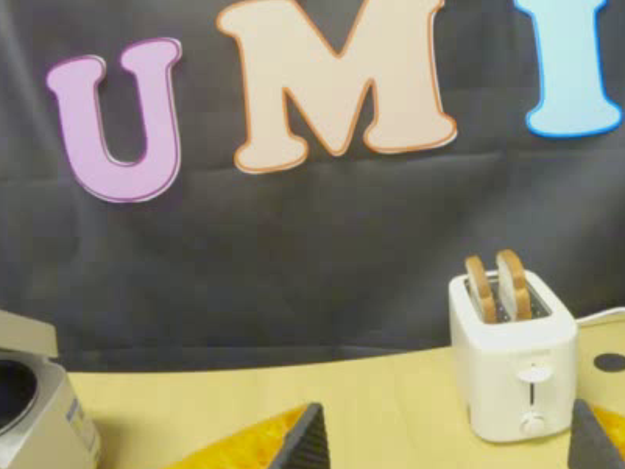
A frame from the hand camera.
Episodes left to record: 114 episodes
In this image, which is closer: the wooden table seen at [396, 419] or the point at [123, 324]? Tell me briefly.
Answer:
The wooden table seen at [396, 419].
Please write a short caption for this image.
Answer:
Tabletop scene beneath colorful letters
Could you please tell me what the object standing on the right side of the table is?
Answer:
It is a white toaster with two slices of bread in it.
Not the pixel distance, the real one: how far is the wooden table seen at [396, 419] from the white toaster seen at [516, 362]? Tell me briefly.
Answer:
8.3 in or so.
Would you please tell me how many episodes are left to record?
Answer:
There are 114 episodes left to record.
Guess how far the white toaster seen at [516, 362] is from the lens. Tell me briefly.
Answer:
Looks like 18.1 in.
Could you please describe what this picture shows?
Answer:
A robot's gripper reaches over a light yellowish tabletop with appliances on it, in front of a black backdrop decorated with large pastel letters.
